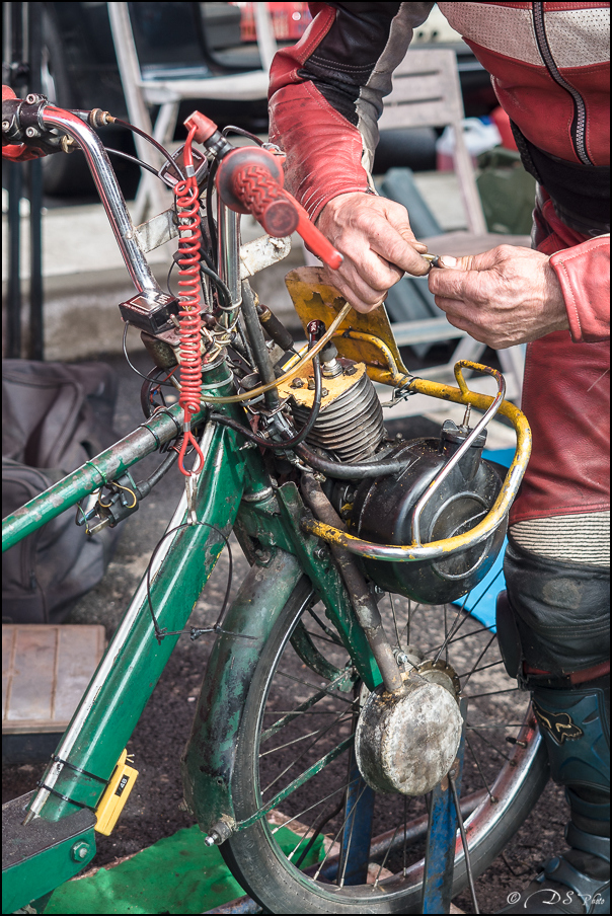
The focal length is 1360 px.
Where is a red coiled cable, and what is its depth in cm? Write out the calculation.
Pixel: (189, 303)
Endpoints: (189, 133), (189, 473)
Apparent size = 473 - 133 = 340 px
Physical size: about 38.6 cm
Depth = focal length * physical size / apparent size = 1360 * 38.6 / 340 = 154.4 cm
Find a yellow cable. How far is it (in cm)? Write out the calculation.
Pixel: (289, 372)
Endpoints: (206, 403), (350, 310)
Apparent size = sqrt((350 - 206)^2 + (403 - 310)^2) = 171 px
Physical size: about 21.2 cm
Depth = focal length * physical size / apparent size = 1360 * 21.2 / 171 = 168.6 cm
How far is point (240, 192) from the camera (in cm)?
143.9
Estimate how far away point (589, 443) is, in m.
1.934
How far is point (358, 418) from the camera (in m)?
1.769
